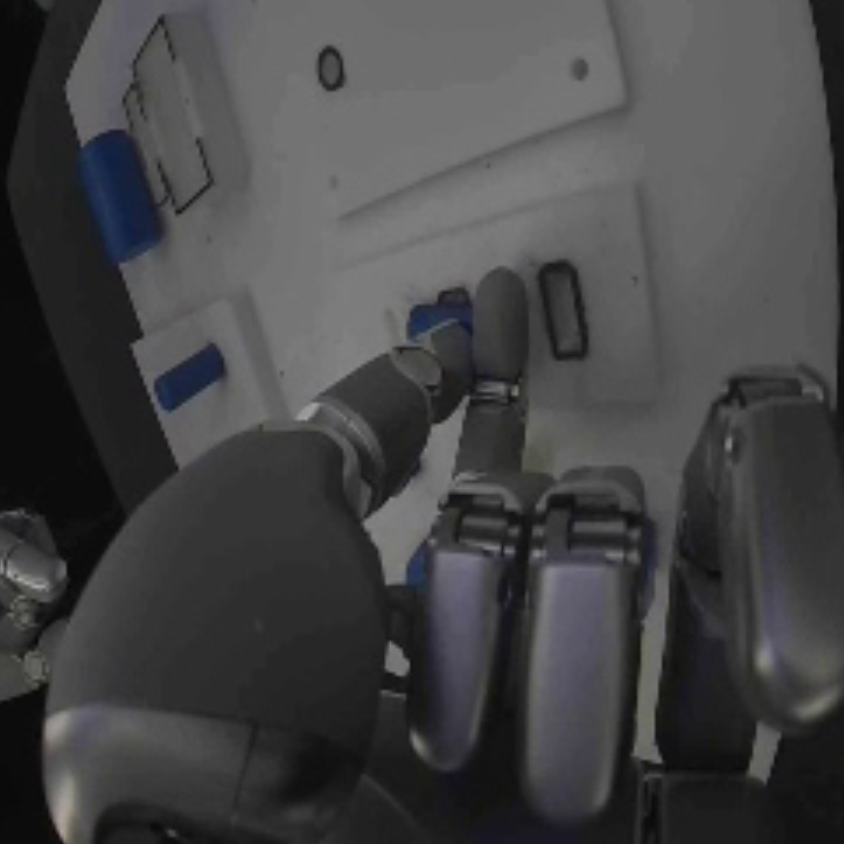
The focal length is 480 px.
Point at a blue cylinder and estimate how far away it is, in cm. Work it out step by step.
Location: (113, 176)
Endpoints: (101, 133), (136, 255)
Apparent span = sqrt((136 - 101)**2 + (255 - 133)**2) = 127 px
True span ~ 6.0 cm
Distance from the camera = focal length * true span / apparent span = 480 * 6.0 / 127 = 22.7 cm
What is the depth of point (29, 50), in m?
0.79
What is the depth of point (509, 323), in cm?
12.4
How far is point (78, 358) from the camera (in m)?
0.47
